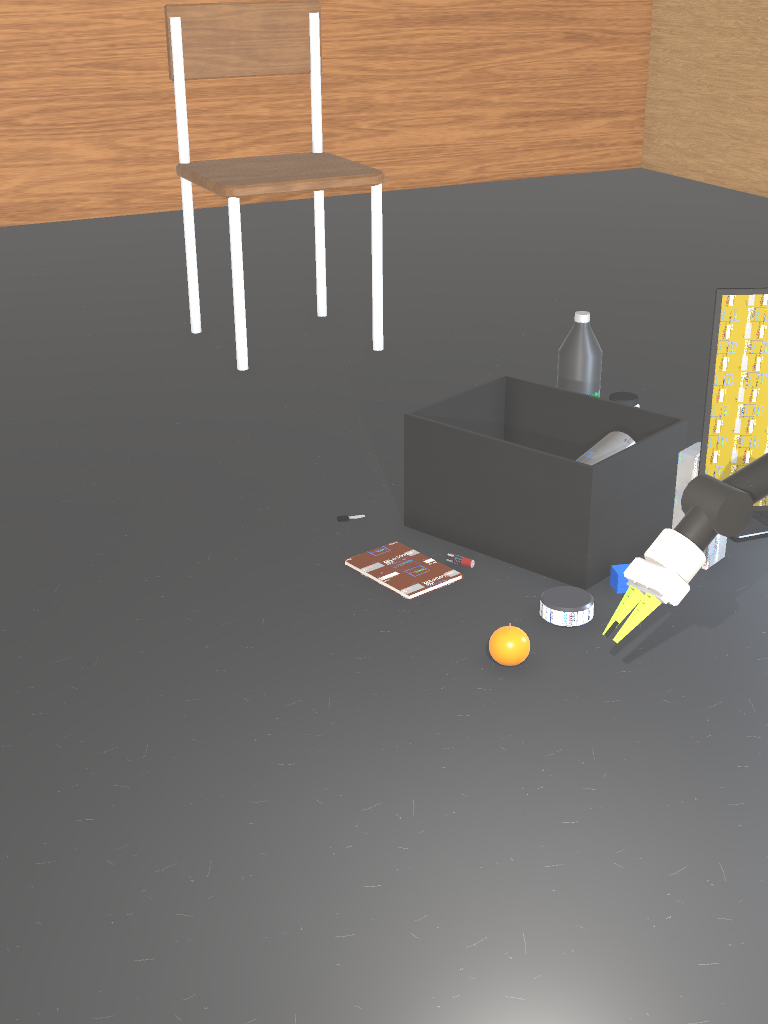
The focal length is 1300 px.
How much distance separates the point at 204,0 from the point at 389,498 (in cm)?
321.7

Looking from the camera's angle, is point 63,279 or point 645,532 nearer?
point 645,532

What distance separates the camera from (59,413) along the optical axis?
117.71 inches

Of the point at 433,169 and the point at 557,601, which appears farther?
the point at 433,169

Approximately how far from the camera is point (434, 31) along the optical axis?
5.435 meters

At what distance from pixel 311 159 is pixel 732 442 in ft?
5.785

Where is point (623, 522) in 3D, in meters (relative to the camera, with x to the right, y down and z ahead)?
(0.406, 0.018, 2.194)

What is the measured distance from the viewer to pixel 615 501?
2.154m

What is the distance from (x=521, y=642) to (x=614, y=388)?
1358mm

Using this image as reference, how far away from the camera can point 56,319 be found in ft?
12.258

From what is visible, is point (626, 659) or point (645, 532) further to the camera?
point (645, 532)

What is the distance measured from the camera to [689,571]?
1783 millimetres

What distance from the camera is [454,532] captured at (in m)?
2.320

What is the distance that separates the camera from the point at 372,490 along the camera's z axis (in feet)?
8.389

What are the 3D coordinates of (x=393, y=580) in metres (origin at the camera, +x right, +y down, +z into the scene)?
(0.016, 0.115, 2.176)

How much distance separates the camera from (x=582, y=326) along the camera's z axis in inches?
101.41

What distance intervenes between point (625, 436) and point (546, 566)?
271mm
